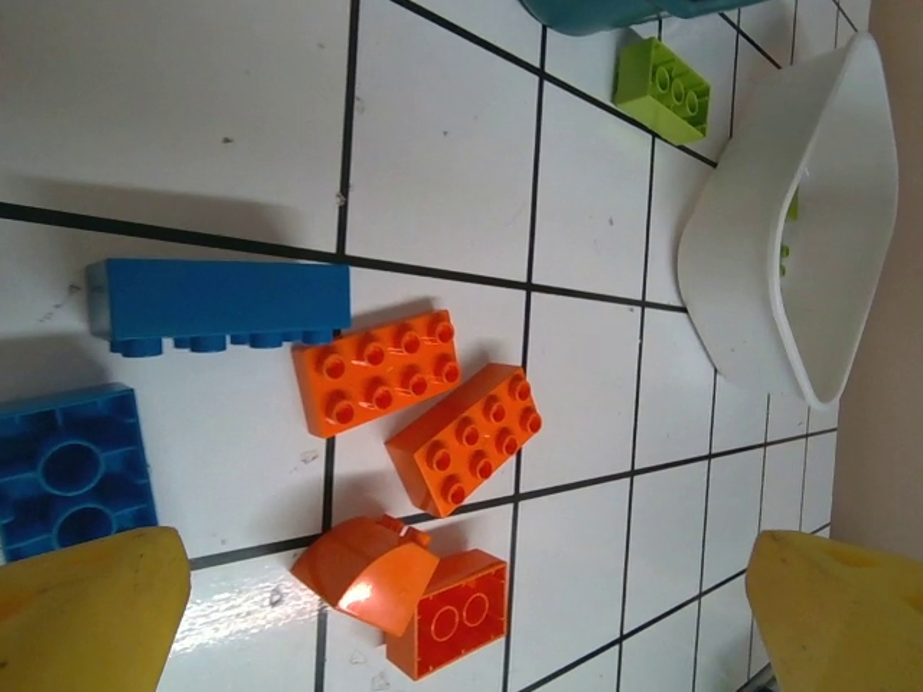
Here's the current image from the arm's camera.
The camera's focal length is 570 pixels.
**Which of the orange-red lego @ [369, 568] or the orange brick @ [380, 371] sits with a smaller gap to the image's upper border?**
The orange brick.

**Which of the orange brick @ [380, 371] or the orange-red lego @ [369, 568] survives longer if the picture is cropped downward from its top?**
The orange-red lego.

